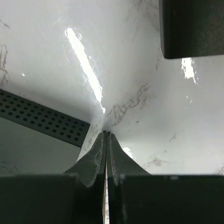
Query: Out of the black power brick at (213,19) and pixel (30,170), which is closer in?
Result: The black power brick at (213,19).
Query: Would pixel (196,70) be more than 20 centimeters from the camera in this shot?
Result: No.
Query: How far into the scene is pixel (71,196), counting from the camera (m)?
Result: Roughly 0.033 meters.
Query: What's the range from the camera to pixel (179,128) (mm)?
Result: Roughly 139 millimeters.
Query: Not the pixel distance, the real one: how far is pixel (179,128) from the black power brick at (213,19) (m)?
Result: Roughly 0.084 meters.
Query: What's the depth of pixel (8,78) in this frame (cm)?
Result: Roughly 13.7 centimeters.
